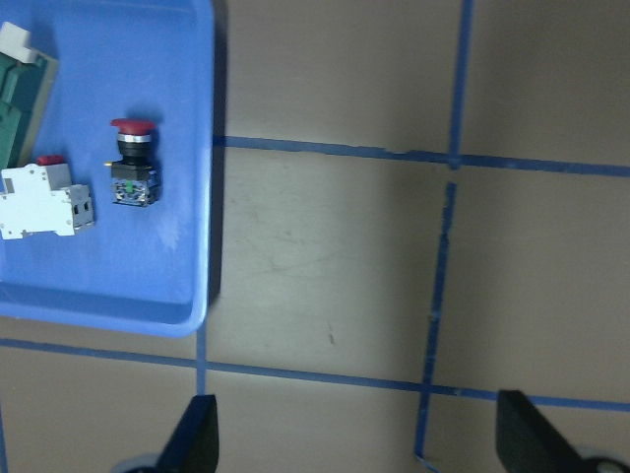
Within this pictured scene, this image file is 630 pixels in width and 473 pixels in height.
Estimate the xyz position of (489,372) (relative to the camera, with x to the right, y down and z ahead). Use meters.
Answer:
(0.177, 0.143, 0.473)

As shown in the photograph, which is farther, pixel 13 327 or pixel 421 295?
pixel 13 327

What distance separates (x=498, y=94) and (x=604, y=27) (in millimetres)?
101

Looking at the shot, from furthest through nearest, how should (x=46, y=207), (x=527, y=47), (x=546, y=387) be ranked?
(x=546, y=387) > (x=46, y=207) > (x=527, y=47)

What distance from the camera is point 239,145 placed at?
0.43m

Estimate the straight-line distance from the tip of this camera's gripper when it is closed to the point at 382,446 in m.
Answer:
0.39

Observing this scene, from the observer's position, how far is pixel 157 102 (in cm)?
42.9

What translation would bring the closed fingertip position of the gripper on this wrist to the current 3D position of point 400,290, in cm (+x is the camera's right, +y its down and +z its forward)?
(6.9, -0.4, 29.7)

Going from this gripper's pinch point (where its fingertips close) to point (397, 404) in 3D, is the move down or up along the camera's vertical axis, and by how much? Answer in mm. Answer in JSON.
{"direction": "down", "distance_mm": 123}

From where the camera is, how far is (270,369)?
48.9 cm

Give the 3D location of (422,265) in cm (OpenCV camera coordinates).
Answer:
(10.2, 3.0, 45.0)

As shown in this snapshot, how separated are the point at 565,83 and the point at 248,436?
47.9 centimetres

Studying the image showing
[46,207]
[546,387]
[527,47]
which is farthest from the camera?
[546,387]

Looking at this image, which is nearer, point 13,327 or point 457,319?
point 457,319

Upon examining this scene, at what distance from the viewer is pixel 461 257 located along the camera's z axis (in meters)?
0.45

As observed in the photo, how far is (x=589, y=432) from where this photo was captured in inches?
18.96

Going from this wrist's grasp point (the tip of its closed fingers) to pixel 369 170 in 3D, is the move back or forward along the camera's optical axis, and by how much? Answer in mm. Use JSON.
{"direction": "forward", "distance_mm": 271}

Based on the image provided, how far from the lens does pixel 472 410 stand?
1.589ft

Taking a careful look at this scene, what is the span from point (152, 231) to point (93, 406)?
22.4cm

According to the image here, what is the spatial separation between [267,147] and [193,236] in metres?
0.12

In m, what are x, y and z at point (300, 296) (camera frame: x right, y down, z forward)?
(-0.019, 0.062, 0.466)

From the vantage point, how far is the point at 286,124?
0.43 meters

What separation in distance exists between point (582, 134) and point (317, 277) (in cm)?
27.9

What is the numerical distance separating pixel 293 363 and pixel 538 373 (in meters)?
0.26

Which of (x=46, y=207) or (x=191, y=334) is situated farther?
(x=191, y=334)

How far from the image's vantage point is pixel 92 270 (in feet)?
1.55

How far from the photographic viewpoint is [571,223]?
43.0cm
